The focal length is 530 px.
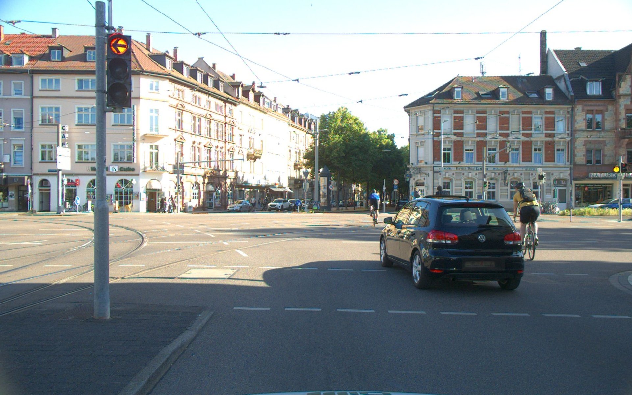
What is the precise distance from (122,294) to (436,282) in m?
4.74

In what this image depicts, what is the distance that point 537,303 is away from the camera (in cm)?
771

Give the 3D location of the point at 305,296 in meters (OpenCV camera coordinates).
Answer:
(-0.22, 1.44, 7.84)

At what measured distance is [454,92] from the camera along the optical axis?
191 ft

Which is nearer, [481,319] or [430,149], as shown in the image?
[481,319]

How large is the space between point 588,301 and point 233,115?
7050cm

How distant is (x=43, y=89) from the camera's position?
188 feet

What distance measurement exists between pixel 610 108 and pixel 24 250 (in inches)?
2377

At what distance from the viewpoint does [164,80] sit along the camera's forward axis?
58.6 meters

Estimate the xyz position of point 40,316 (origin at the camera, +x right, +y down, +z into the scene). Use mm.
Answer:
(-3293, 1367, 6244)

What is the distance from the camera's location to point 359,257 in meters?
12.8

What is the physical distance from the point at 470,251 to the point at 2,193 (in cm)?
6176

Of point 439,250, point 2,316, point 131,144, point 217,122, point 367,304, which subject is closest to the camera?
point 2,316

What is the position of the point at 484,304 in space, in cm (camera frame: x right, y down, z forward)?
(233, 151, 761)

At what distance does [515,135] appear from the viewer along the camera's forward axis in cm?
5779

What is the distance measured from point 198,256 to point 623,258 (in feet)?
34.5

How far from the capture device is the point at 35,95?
2243 inches

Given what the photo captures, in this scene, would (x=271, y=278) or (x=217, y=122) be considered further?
(x=217, y=122)

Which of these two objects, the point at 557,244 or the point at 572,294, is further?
the point at 557,244

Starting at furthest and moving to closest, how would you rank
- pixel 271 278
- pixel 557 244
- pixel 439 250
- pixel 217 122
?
1. pixel 217 122
2. pixel 557 244
3. pixel 271 278
4. pixel 439 250

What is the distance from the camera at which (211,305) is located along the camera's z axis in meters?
7.11

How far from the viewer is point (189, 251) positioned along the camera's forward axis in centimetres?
1319

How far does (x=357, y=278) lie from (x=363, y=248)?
516 cm
